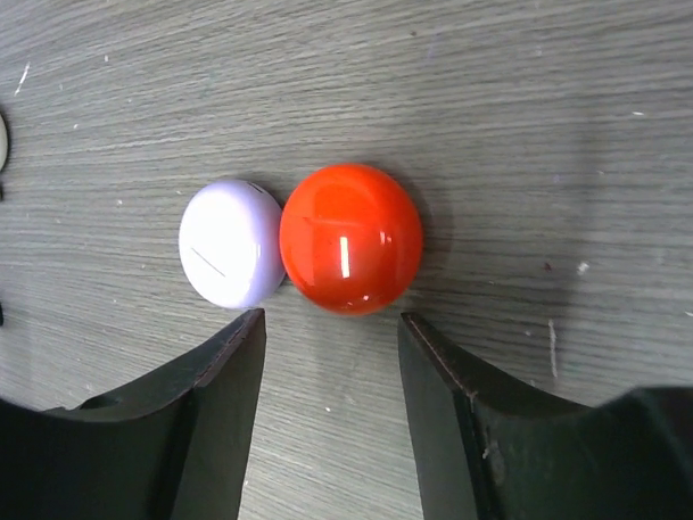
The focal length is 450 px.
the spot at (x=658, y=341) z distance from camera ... 11.7 cm
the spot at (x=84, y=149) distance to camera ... 23.4 cm
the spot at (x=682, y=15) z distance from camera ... 10.8 cm
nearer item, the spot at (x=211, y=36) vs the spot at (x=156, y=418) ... the spot at (x=156, y=418)
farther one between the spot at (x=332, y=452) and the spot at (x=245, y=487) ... the spot at (x=245, y=487)
